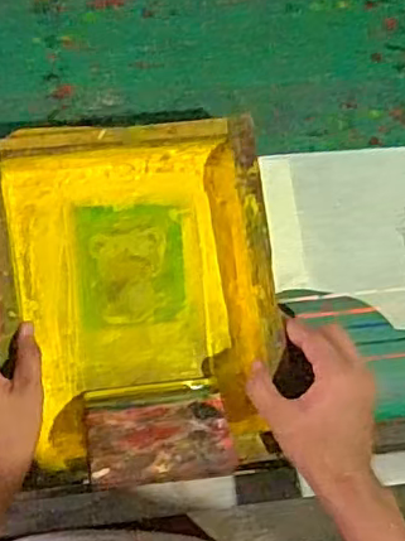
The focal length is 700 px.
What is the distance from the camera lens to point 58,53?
0.678m

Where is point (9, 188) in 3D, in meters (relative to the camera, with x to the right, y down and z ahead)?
(-0.174, -0.074, 0.622)

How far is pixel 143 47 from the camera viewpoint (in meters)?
0.704

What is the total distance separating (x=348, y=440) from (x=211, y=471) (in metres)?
0.112

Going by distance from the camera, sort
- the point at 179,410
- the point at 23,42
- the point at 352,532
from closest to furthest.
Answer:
the point at 352,532
the point at 179,410
the point at 23,42

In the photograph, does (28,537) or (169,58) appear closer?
(28,537)

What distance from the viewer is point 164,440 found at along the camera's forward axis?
57.3 centimetres

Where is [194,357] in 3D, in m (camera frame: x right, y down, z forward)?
(-0.007, 0.080, 0.643)

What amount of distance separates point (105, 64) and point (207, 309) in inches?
10.28

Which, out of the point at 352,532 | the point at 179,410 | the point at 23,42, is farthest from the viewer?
the point at 23,42

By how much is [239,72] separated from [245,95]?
0.082ft

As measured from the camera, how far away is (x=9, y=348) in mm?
569

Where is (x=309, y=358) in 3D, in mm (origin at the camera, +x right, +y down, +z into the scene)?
(88, 74, 589)

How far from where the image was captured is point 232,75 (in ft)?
2.367

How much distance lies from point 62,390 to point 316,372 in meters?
0.223

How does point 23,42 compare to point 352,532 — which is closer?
point 352,532

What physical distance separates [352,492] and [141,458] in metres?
0.167

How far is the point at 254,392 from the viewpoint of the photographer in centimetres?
59.1

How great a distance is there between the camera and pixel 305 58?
2.416ft

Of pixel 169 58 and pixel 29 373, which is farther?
pixel 169 58

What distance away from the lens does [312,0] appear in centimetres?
74.8

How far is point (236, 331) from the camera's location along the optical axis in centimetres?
64.5

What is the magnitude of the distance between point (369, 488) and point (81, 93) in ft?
1.441
